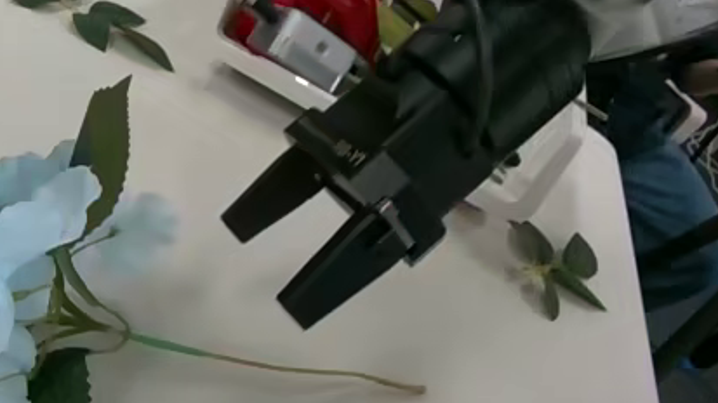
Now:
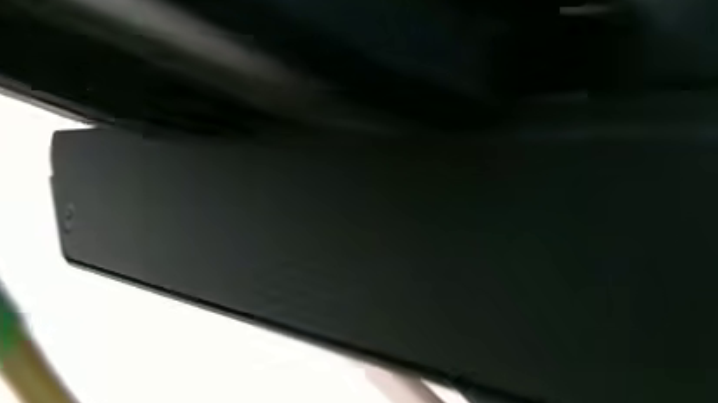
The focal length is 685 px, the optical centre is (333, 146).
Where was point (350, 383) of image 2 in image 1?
hidden
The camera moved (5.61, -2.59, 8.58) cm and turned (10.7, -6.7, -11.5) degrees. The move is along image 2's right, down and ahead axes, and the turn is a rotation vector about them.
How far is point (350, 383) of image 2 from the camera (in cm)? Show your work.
Match in image 1: hidden, so can't triangulate
Estimated depth ~ 50.7 cm
